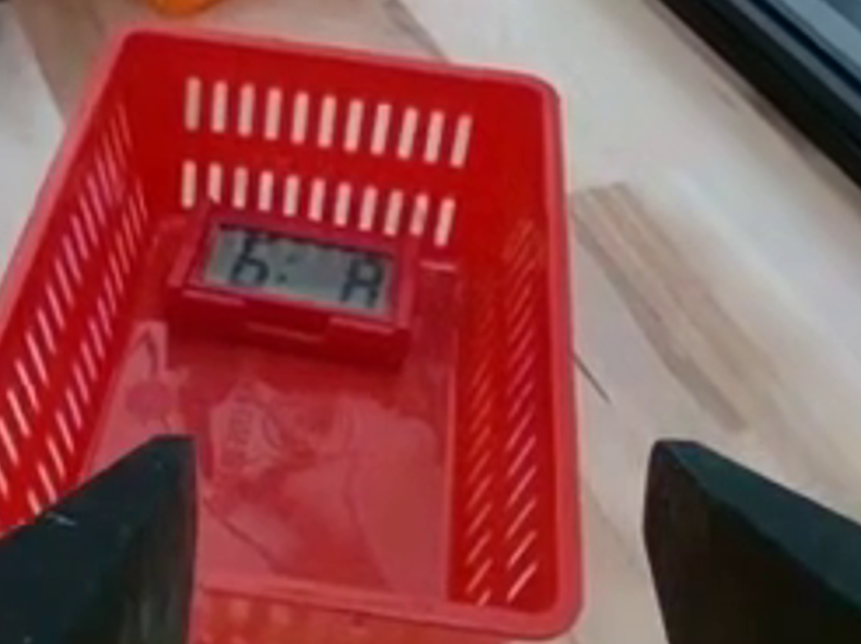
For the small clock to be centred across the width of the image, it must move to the right.
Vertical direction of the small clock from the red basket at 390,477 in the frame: up
